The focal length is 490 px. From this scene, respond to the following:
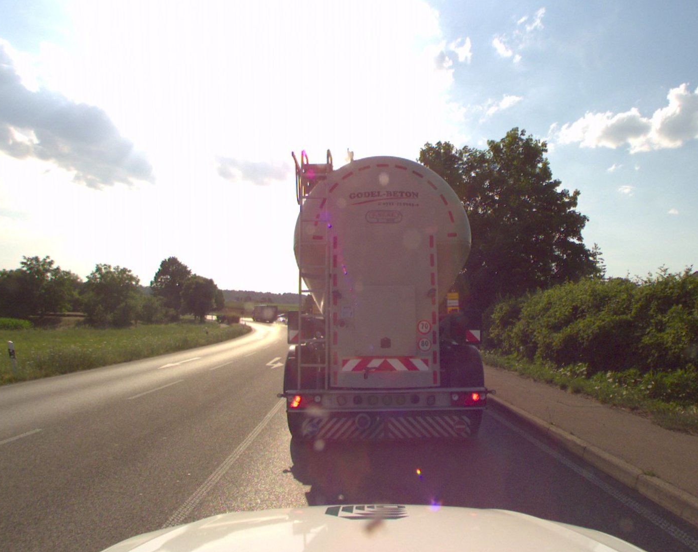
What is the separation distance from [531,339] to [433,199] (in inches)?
383

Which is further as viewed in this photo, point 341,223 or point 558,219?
point 558,219

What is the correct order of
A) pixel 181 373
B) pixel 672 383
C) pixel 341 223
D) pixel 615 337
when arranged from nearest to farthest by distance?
pixel 341 223
pixel 672 383
pixel 615 337
pixel 181 373

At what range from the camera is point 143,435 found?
659cm

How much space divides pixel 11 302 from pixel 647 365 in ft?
249

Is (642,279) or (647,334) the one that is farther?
(642,279)

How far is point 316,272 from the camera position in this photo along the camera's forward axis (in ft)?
22.7

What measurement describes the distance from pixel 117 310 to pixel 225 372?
2320 inches

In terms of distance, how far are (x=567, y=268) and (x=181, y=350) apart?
20.6 meters

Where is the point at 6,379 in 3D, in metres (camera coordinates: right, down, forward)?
(-8.66, 2.60, 12.32)

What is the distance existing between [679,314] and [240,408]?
754 cm

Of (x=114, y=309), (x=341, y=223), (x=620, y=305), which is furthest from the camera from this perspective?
(x=114, y=309)

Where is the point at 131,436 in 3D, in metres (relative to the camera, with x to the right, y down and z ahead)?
(-2.96, 2.15, 6.54)

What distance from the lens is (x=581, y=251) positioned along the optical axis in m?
25.4

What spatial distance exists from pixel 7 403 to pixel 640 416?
1106cm

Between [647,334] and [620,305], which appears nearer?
[647,334]

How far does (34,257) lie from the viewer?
7288 cm

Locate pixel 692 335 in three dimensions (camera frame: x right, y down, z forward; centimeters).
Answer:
(554, 95, 773)

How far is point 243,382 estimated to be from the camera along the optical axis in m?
12.4

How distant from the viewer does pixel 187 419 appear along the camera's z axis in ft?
25.2

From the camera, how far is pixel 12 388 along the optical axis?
37.5ft

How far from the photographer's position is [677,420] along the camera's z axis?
6.14 m

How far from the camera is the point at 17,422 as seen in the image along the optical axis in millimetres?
7435
